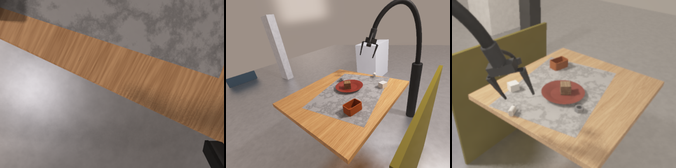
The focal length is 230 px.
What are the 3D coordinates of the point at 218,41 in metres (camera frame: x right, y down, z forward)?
(0.148, -0.059, 0.315)

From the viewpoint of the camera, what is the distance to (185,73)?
0.31m

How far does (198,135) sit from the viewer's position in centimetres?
113.2

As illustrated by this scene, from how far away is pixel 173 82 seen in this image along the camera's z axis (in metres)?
0.31

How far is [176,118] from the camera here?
0.32m

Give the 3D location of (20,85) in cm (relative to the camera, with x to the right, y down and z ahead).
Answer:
(-33.4, 0.6, 83.1)

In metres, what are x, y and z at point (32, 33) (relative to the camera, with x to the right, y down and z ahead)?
(-0.084, -0.053, 0.243)

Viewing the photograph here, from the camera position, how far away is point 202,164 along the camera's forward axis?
1180 millimetres

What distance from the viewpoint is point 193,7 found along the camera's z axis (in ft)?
0.96

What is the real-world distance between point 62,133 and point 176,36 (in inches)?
28.81

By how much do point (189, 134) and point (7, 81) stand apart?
85.4cm

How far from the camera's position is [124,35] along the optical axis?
0.27 metres

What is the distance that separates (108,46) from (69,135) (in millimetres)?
725

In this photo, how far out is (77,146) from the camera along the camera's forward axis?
0.95m

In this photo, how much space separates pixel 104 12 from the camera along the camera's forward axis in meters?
0.26
